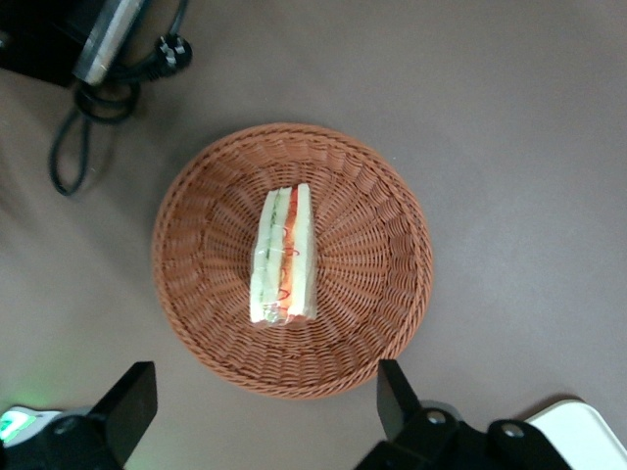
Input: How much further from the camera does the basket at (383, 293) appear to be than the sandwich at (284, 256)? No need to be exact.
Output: 8 centimetres.
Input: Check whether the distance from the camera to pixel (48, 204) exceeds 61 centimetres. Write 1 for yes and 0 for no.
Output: 0
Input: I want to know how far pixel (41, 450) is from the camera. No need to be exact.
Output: 9 centimetres.
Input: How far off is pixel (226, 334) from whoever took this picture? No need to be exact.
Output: 44 centimetres.
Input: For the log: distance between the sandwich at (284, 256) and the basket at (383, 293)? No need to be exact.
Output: 14 centimetres.
